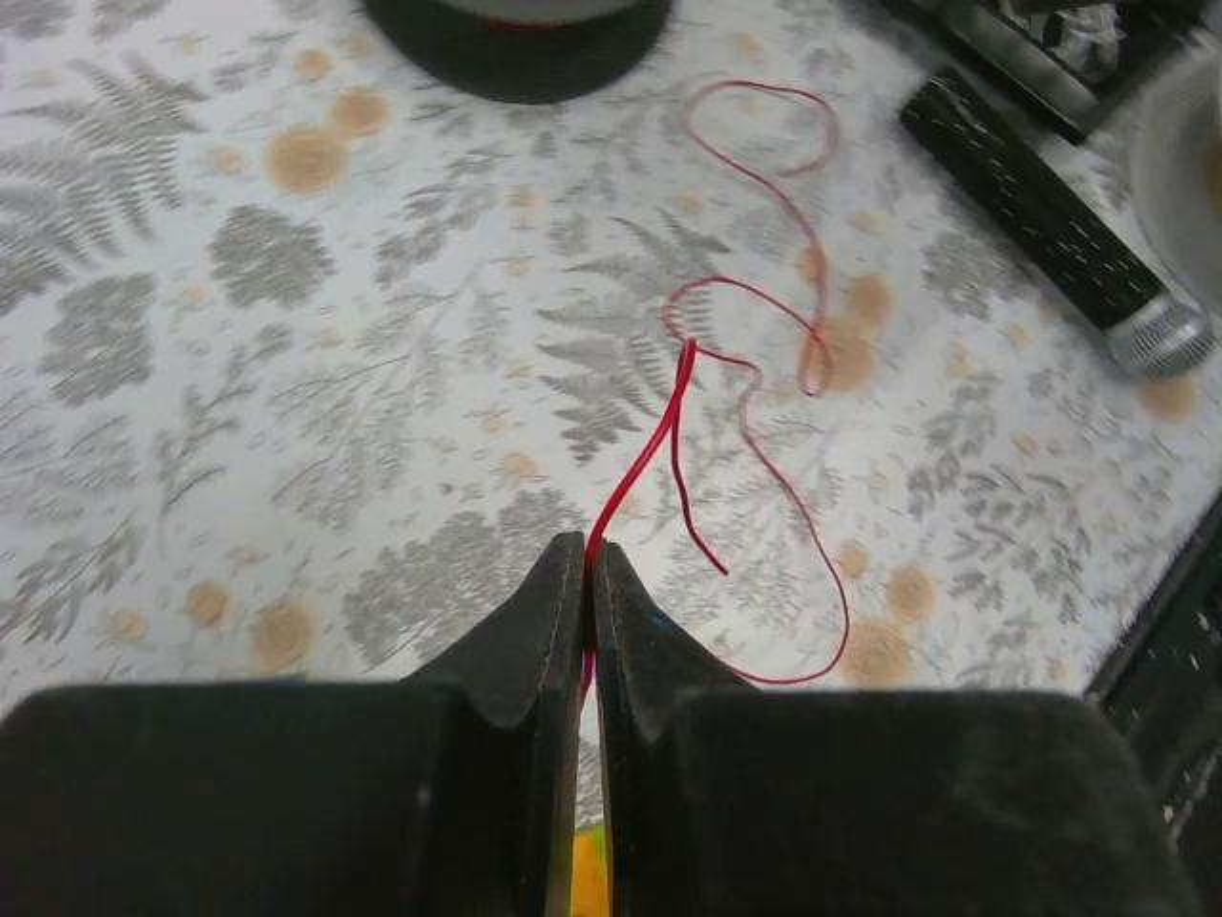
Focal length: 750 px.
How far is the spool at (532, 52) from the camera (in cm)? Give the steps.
Real size ≈ 14.4 cm
Edges: (401, 52), (648, 52)
Apparent size = 648 - 401 = 247 px
Distance = focal length × real size / apparent size = 750 × 14.4 / 247 = 43.7 cm
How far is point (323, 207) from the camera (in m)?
0.401
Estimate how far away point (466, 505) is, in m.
0.388
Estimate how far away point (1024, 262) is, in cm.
46.5
